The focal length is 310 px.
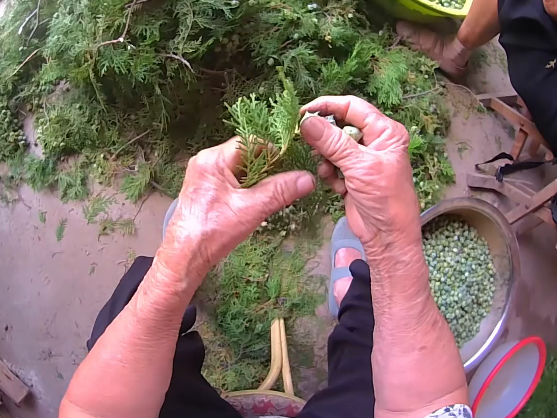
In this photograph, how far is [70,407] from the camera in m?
0.194

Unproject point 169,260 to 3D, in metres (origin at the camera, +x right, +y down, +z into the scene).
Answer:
(-0.077, 0.037, 0.212)

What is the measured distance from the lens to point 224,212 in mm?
208

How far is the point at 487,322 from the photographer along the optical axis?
26.82 inches

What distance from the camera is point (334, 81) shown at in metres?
0.587

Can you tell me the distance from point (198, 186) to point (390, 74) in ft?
2.026

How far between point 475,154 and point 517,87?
0.261 m

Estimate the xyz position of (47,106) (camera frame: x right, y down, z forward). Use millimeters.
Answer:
(-610, -269, 634)

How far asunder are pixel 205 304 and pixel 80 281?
34.0 cm

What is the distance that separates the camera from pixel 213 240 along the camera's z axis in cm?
20.8

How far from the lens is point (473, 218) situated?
69.9cm

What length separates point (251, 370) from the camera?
0.686m

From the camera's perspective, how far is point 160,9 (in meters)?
0.422

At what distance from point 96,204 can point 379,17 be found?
34.88 inches

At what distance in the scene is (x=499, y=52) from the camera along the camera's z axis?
802 millimetres

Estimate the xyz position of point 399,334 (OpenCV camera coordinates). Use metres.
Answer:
(0.105, 0.106, 0.236)

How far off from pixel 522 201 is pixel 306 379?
732 mm

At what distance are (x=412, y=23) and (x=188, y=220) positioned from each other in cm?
83.3
